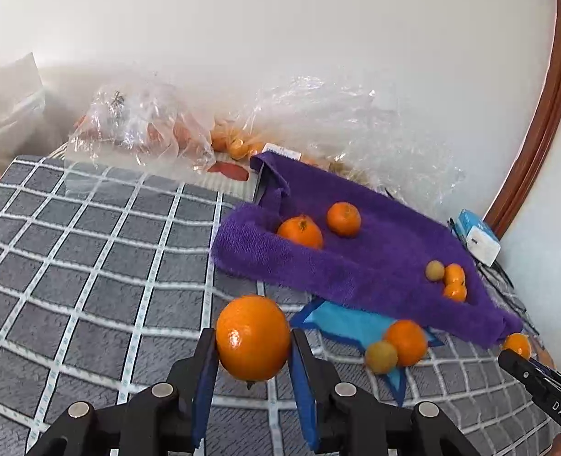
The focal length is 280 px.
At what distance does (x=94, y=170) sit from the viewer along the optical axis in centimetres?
24.5

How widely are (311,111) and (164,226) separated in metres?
0.329

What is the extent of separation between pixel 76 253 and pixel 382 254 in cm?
31.6

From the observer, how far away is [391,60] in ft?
1.442

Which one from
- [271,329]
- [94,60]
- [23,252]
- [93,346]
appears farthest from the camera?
[94,60]

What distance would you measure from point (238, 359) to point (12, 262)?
18.7cm

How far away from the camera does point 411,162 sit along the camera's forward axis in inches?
18.70

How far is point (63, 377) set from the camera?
0.327ft

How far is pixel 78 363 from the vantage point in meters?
0.111

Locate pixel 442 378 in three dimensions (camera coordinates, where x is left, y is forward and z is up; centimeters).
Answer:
(-15.2, 19.7, -12.9)

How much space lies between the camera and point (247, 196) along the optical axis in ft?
1.102

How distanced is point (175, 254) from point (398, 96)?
504 mm

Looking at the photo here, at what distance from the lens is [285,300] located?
0.211 m

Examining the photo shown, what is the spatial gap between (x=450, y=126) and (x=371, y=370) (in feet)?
1.855

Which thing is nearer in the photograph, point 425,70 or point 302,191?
point 302,191

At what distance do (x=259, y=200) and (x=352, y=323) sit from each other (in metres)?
0.151

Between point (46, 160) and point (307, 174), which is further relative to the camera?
point (307, 174)

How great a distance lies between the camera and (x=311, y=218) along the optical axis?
1.073 ft

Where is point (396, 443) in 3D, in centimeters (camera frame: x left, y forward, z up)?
(-3.6, 5.8, -6.0)

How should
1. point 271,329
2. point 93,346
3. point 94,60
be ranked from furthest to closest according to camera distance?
point 94,60
point 93,346
point 271,329

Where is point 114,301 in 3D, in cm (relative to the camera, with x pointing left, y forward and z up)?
(10.7, 15.5, -4.5)

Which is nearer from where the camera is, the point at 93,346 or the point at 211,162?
the point at 93,346

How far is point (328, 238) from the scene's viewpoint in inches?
11.99
